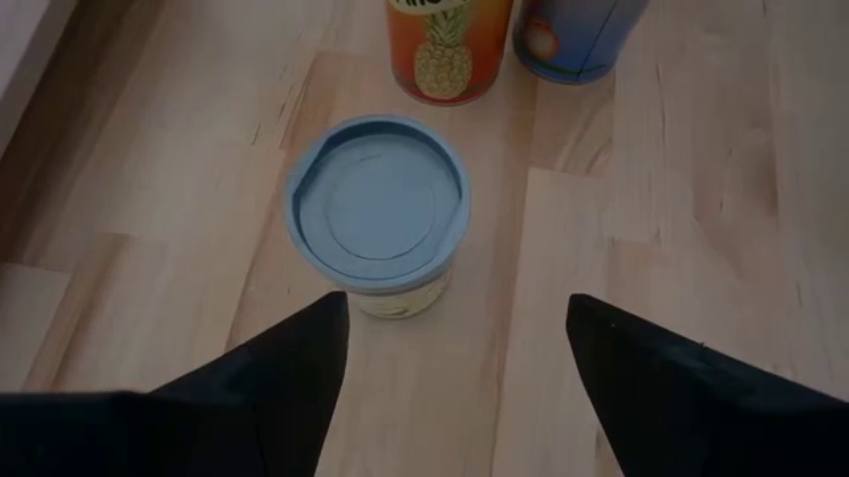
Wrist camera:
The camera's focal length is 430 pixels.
Tell me how far the end effector's fingertips are from the blue-lidded can @ x=378, y=199. (Unit: cm) Answer in JSON.
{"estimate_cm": 6.6}

